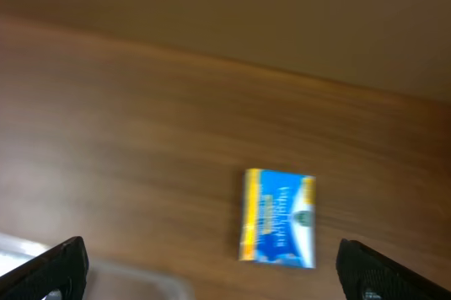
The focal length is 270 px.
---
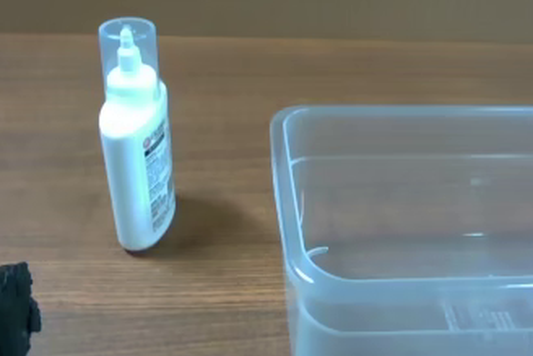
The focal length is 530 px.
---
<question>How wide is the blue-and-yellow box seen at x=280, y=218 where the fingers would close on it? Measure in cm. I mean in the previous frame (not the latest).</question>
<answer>8.9 centimetres</answer>
